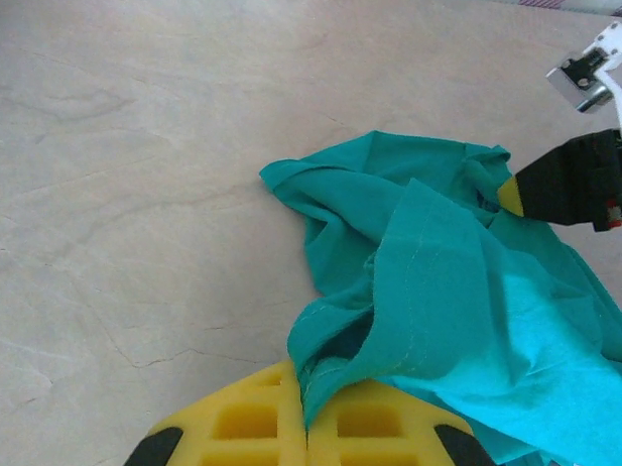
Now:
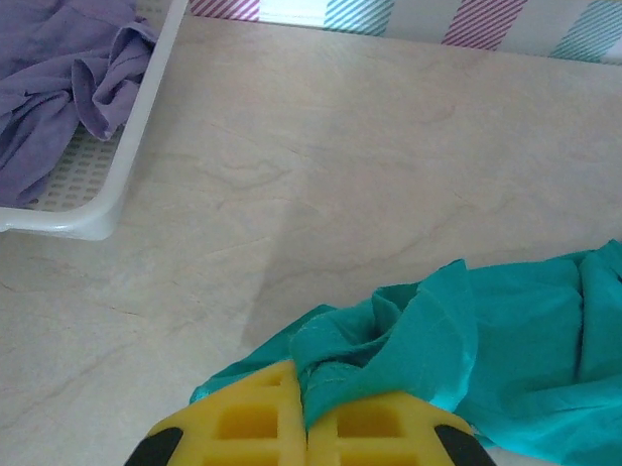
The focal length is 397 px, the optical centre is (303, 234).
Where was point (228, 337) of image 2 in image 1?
[43, 287]
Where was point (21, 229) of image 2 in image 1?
out of view
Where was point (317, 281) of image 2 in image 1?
[164, 215]
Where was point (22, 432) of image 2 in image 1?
out of view
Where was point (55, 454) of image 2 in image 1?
out of view
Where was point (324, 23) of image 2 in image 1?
out of view
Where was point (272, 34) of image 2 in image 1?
out of view
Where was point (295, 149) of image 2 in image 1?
[141, 78]
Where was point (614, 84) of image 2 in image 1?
[487, 17]
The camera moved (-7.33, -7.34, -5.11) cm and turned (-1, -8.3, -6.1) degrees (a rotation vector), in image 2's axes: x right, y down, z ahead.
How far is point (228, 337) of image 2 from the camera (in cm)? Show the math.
Match in image 1: (43, 287)
Lens distortion: small
With the camera's turn undone = (43, 287) rotated by (1, 8.3, 6.1) degrees = (115, 253)
Parallax in x = 115 - 228 = -113 px
Pixels from centre = 115 - 303 = -188 px
Depth = (focal length × move right - pixels from centre × move ahead) / parallax = (397 × (-7.33) - (-188) × (-5.11)) / (-113) = (-2910.01 - 960.68) / (-113) = -3870.69 / (-113) = 34.3 cm
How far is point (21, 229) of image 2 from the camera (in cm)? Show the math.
Match in image 1: out of view, so can't triangulate
Estimated depth ≈ 25.2 cm
